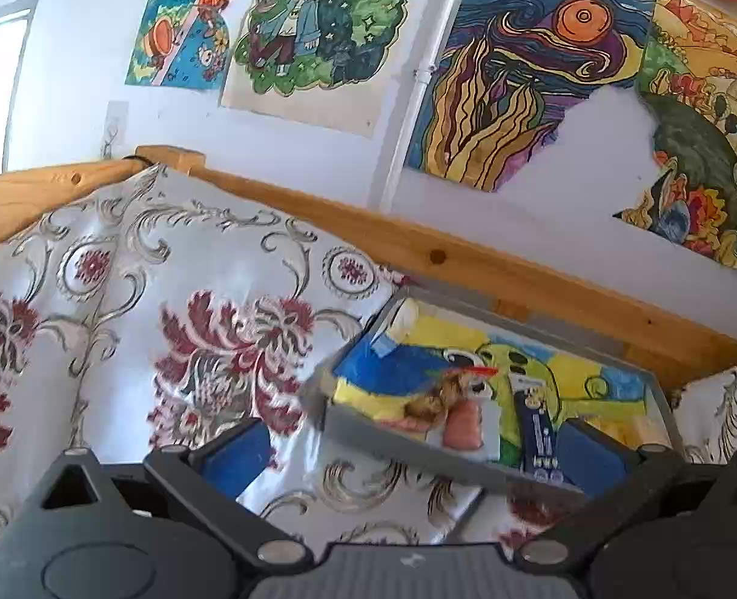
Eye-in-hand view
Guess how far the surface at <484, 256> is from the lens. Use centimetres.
53.2

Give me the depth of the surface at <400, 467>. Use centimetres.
37.0

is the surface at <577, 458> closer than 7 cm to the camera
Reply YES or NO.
NO

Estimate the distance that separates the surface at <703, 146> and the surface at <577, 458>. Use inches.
23.3

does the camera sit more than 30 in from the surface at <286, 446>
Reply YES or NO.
NO

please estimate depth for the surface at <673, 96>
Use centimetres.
45.7

